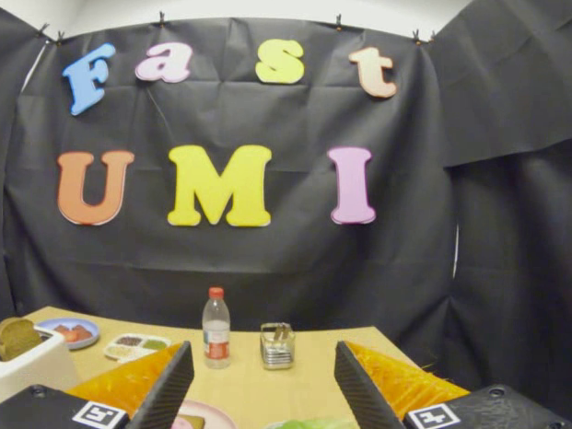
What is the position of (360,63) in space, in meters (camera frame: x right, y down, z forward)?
(0.317, -0.724, 1.058)

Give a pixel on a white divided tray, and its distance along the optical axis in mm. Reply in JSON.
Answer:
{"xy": [136, 347], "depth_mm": 629}

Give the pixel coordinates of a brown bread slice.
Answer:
[17, 336]

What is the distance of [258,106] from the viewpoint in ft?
3.40

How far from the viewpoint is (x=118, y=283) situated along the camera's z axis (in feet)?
3.00

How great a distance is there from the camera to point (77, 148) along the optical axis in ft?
3.02

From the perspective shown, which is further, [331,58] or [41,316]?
[331,58]

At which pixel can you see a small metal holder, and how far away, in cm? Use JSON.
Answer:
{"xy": [276, 345], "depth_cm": 63.3}

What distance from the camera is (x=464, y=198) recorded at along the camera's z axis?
0.97m

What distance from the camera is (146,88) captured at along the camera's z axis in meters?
0.98

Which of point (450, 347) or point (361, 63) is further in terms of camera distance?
point (361, 63)

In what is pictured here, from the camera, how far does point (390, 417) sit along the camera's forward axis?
7.0 cm

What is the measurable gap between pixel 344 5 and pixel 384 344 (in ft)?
5.36

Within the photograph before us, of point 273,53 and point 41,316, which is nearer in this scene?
point 41,316

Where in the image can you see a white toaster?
(15, 374)

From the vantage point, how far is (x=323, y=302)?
103.9 cm

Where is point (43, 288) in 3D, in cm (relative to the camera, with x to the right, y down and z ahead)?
(-94.0, 33.3, 82.6)

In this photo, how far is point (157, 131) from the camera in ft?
3.22

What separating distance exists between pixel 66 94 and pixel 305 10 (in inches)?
45.79

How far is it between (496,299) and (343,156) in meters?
0.80

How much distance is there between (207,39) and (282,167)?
0.73 metres

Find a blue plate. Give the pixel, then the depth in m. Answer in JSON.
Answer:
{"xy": [92, 340], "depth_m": 0.595}

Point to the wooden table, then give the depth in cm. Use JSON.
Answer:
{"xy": [268, 392], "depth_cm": 51.6}
